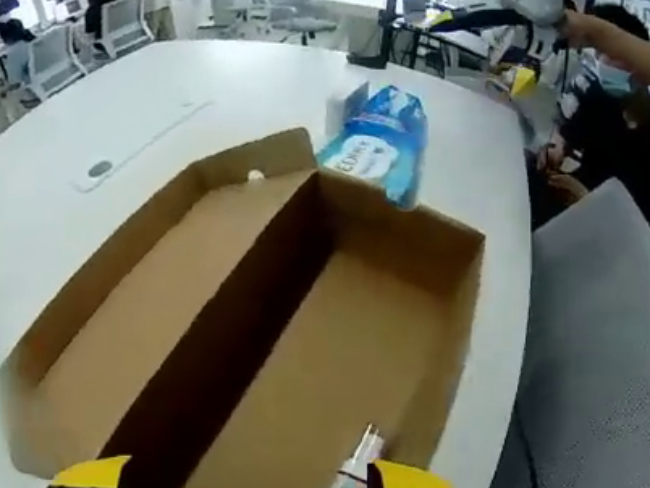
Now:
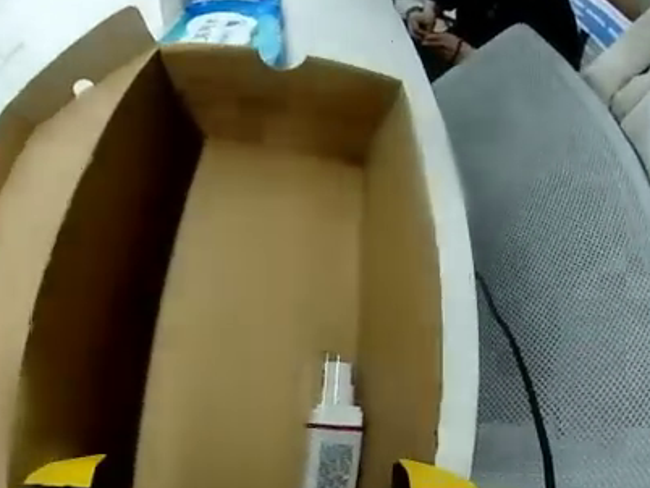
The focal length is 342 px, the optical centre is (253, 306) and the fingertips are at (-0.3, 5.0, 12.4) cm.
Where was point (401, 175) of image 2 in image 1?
[462, 311]
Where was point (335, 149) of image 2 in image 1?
[427, 279]
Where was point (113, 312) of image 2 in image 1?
[231, 353]
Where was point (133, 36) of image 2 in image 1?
[300, 153]
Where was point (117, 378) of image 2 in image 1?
[214, 399]
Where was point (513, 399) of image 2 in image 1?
out of view
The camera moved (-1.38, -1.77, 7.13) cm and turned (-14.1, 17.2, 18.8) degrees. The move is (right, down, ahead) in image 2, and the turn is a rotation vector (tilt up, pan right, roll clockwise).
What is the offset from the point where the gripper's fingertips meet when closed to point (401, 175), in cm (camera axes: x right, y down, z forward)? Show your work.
Match in image 1: (462, 311)
Lens distortion: too large to triangulate
Depth ≈ 16.6 cm
Right of the camera ≈ 8.2 cm
Down from the camera ≈ -7.3 cm
From the fingertips = (right, down, depth) − fingertips = (8.2, -7.3, 16.6) − (-0.3, 5.0, 12.4) = (8.5, -12.3, 4.2) cm
Would closing now pinch that exact spot? no
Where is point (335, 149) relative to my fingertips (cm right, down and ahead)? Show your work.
Match in image 1: (427, 279)
Lens distortion: too large to triangulate
Depth ≈ 23.2 cm
Right of the camera ≈ 6.2 cm
Down from the camera ≈ -11.8 cm
From the fingertips = (right, down, depth) − fingertips = (6.2, -11.8, 23.2) − (-0.3, 5.0, 12.4) = (6.5, -16.8, 10.8) cm
Would closing now pinch that exact spot? no
